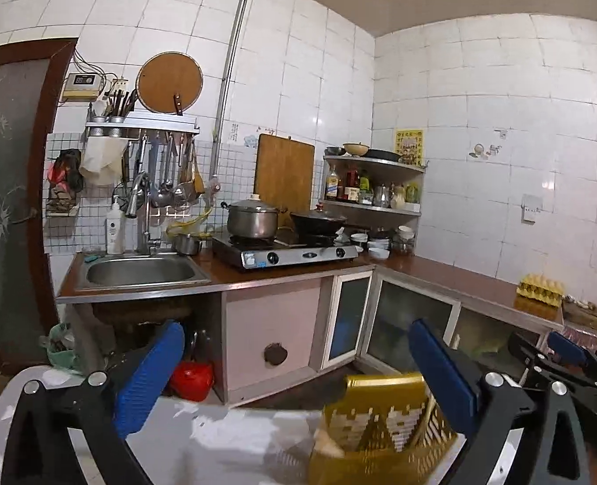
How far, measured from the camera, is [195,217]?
1.40 m

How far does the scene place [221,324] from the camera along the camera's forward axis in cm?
101.5

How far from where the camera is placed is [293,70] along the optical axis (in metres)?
1.60

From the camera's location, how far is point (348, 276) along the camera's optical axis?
1406 millimetres

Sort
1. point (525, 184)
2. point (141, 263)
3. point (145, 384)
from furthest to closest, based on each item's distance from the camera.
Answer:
1. point (525, 184)
2. point (141, 263)
3. point (145, 384)

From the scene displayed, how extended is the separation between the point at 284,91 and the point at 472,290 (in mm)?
1623

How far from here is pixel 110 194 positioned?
1.11 metres

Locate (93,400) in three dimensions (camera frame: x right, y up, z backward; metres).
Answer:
(-0.061, -0.047, -0.053)

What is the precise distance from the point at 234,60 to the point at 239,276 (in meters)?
1.26

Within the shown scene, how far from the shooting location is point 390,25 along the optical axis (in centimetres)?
175.4

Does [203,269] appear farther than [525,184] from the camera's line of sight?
No

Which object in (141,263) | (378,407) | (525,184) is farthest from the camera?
(525,184)

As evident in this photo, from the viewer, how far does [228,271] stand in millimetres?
1120

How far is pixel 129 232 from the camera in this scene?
1207 mm

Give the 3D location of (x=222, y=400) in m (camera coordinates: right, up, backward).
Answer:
(-0.355, -0.747, -1.102)

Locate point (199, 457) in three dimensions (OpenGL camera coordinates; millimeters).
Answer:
(-135, -294, -268)

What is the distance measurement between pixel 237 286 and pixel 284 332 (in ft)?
1.45

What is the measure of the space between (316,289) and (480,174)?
52.19 inches

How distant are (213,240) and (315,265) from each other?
527 mm

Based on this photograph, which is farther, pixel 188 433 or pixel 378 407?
pixel 188 433

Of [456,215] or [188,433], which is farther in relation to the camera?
[456,215]

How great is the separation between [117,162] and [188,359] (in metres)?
1.03

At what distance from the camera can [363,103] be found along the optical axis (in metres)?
2.07
